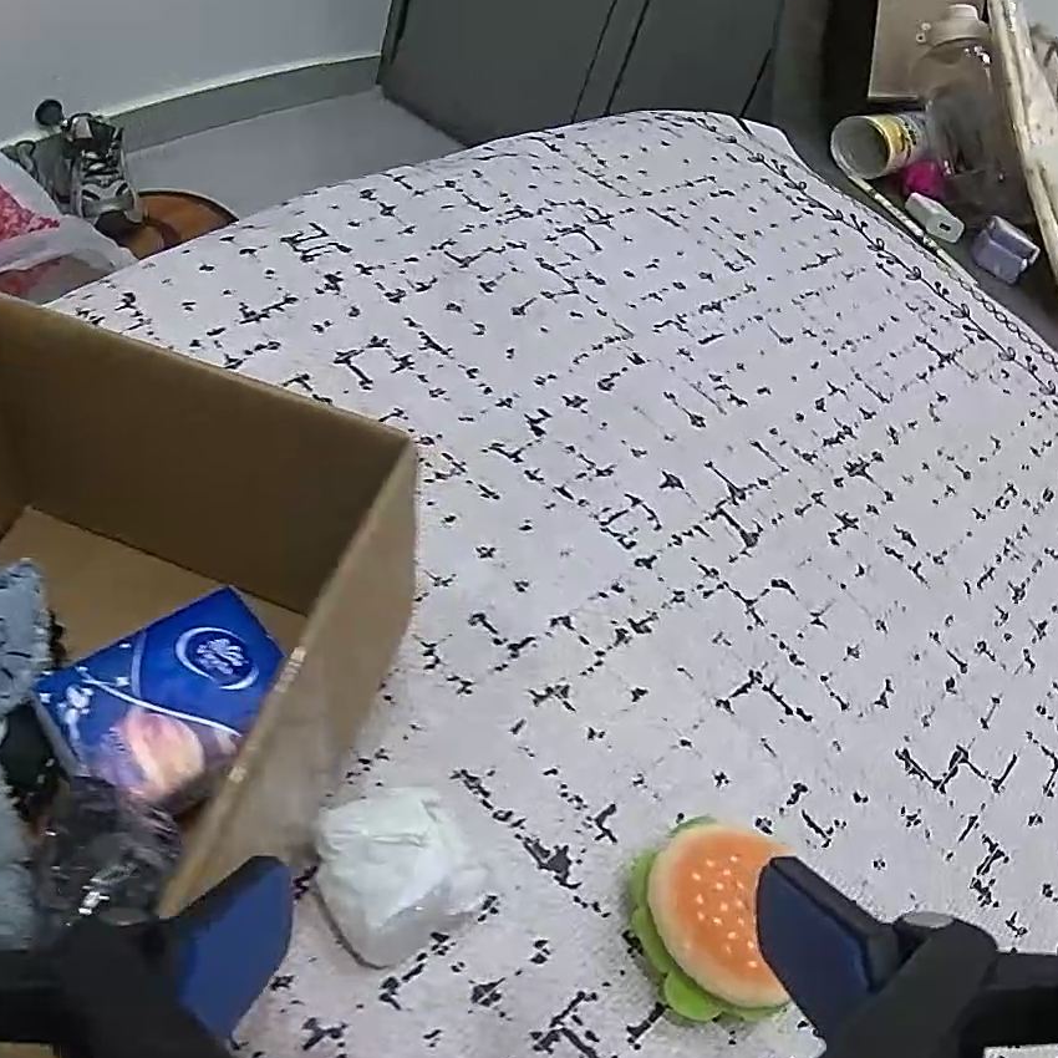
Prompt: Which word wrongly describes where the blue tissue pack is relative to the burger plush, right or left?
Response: right

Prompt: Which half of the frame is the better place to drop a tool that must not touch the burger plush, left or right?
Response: left

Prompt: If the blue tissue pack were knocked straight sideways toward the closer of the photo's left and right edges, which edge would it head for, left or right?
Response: left

